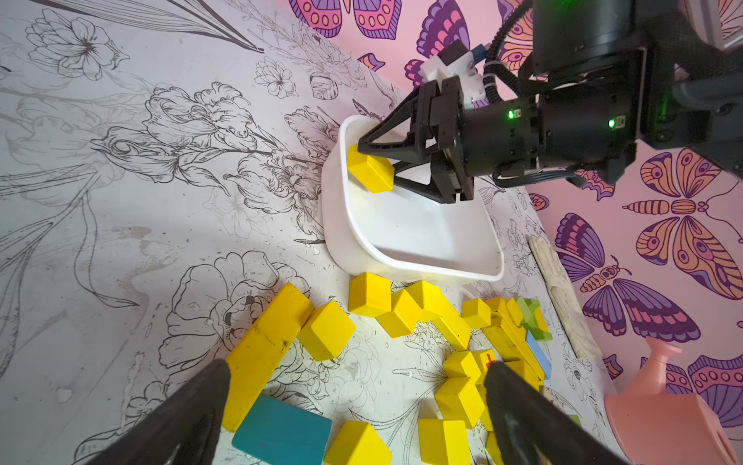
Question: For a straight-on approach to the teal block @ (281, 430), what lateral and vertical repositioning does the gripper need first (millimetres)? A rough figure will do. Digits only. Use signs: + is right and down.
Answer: (-47, 89)

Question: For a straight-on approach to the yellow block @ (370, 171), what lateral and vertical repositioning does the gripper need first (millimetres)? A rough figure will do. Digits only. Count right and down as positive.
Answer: (12, -8)

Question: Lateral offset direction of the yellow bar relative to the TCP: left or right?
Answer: left

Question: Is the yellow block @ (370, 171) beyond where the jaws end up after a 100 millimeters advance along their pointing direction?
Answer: Yes.

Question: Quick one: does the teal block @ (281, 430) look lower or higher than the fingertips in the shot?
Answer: Lower.

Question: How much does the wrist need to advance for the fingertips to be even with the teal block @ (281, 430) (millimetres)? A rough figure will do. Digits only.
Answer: 28

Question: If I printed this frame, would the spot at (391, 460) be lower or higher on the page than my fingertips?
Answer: Lower.

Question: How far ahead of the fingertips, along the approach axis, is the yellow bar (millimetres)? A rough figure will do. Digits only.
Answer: 65

